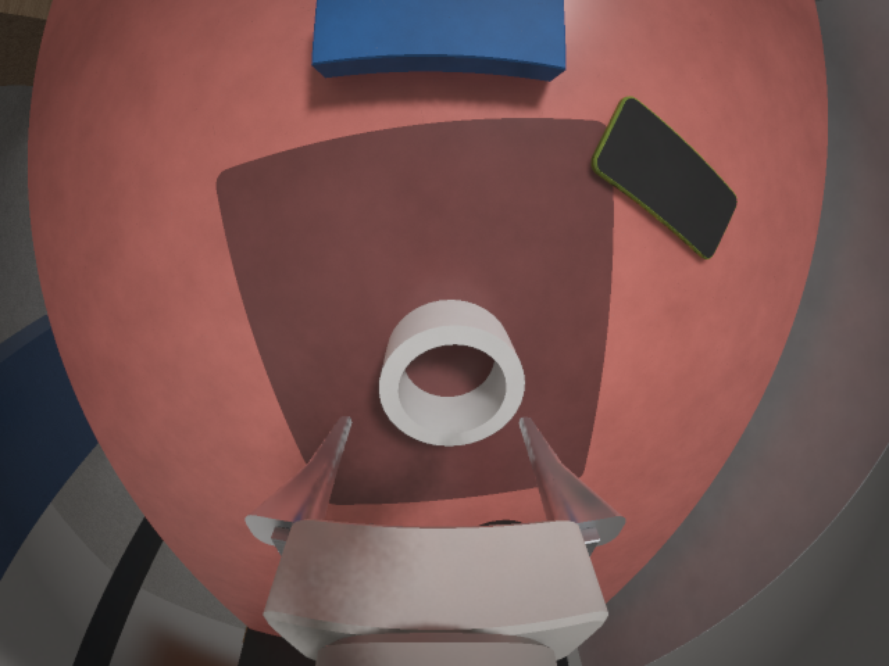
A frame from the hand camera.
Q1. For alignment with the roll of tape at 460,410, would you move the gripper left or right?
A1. right

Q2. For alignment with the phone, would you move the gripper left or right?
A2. right

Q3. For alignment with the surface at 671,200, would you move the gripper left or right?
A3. right

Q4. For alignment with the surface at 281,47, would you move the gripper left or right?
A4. left

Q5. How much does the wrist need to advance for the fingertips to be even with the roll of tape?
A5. 10.5cm

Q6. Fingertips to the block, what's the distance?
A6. 21.6cm

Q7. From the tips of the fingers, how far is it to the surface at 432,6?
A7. 23.9cm

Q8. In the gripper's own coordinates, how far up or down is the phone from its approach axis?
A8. 12.7cm up

